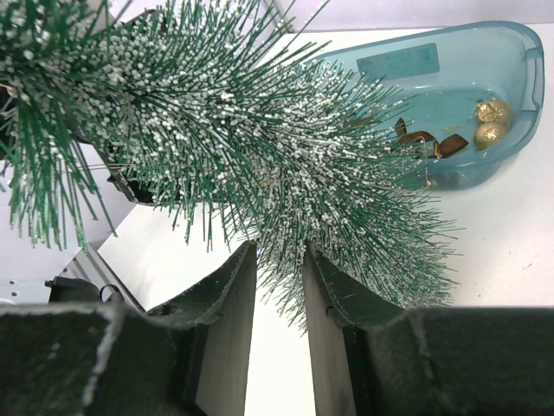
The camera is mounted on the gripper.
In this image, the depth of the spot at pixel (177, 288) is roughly 553 millimeters.
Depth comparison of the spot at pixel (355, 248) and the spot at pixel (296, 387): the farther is the spot at pixel (296, 387).
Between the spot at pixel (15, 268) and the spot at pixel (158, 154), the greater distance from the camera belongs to the spot at pixel (15, 268).
